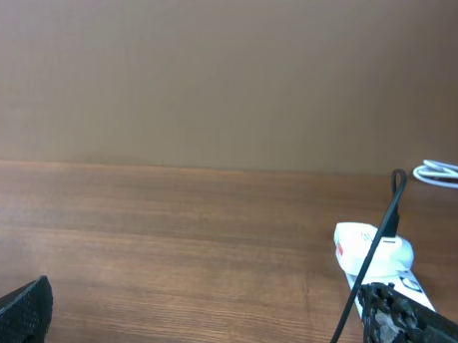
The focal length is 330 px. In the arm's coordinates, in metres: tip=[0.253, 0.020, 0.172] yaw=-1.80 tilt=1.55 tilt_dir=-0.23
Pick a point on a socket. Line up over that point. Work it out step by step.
Socket: pixel (374, 252)
Where the gripper would land: below the picture
Gap right in the picture ~ 0.163 m
Gap up in the picture ~ 0.185 m
Picture right, in the arm's axes = (cos(yaw), sin(yaw)) = (cos(-1.80), sin(-1.80)) = (-0.227, -0.974)
Picture up, in the arm's axes = (-sin(yaw), cos(yaw)) = (0.974, -0.227)
Move = gap right * picture right + gap up * picture up = 0.163 * (-0.227, -0.974) + 0.185 * (0.974, -0.227) = (0.143, -0.201) m
New position = tip + move = (0.253, 0.020) + (0.143, -0.201) = (0.396, -0.181) m
Distance to move = sqrt(0.143**2 + (-0.201)**2) = 0.247 m
Already lined up (within 0.02 m)? 0.247 >= 0.02, so no
